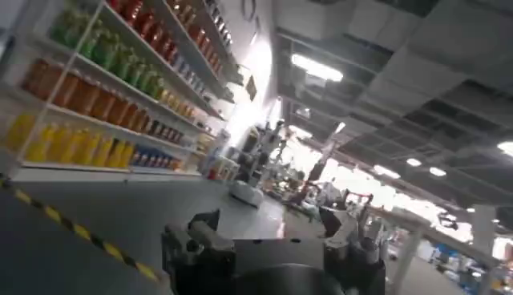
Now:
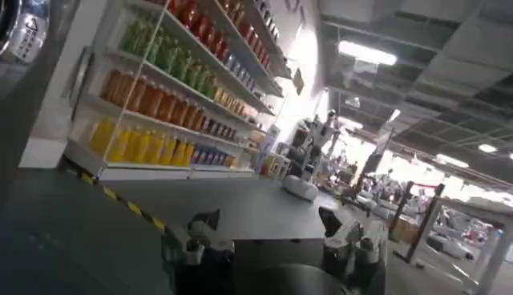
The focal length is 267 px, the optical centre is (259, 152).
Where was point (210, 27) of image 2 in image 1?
[157, 26]
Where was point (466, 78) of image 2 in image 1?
[398, 100]
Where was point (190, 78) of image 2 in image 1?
[132, 77]
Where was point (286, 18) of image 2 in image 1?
[241, 25]
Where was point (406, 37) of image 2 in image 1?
[351, 57]
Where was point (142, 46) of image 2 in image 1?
[75, 38]
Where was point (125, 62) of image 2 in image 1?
[53, 53]
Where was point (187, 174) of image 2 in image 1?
[125, 176]
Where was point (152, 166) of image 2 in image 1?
[82, 167]
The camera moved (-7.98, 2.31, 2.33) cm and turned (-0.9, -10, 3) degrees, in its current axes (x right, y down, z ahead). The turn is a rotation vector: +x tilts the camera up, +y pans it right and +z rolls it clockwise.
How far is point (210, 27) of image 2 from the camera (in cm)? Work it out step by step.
Same point in image 1: (157, 26)
Lens distortion: small
Without the rotation = (157, 26) rotated by (0.9, 10, -3) degrees = (201, 32)
Shift in x = 201 - 210 = -9 px, too small to triangulate
Estimated depth: about 197.0 cm
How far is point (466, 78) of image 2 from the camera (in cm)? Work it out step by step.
Same point in image 1: (398, 100)
Lens distortion: small
Without the rotation = (398, 100) rotated by (0.9, 10, -3) degrees = (461, 80)
Shift in x = 461 - 466 = -5 px, too small to triangulate
Estimated depth: about 481.5 cm
